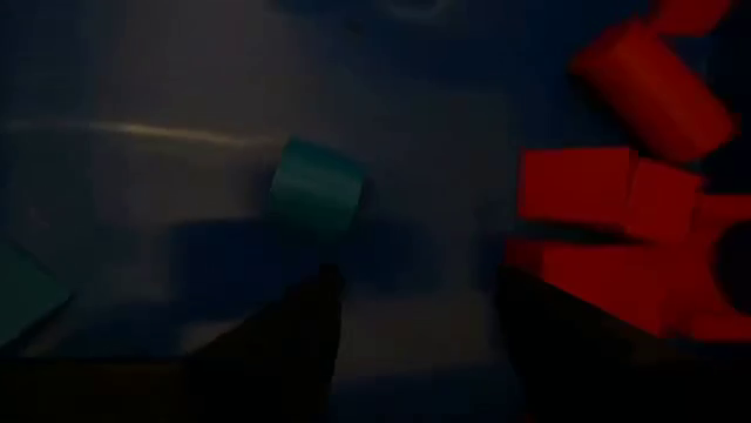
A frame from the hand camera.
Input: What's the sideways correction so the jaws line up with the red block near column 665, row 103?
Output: Best guess: 10.4 centimeters to the right.
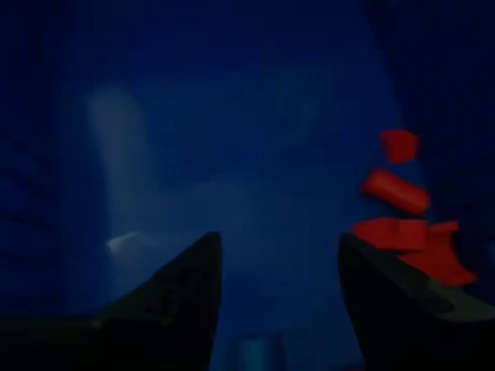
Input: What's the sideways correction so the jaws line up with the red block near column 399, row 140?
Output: Best guess: 16.5 centimeters to the right.
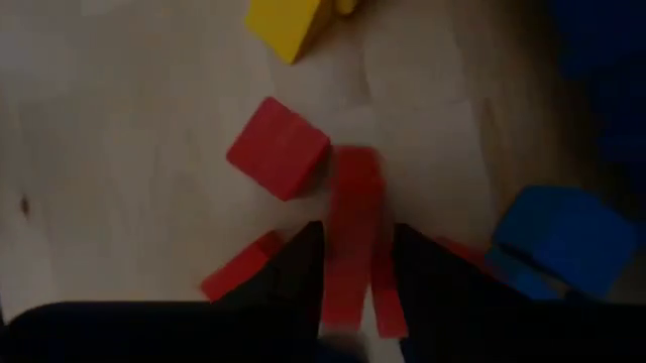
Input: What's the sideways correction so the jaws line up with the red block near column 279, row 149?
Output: Best guess: 2.9 centimeters to the left.
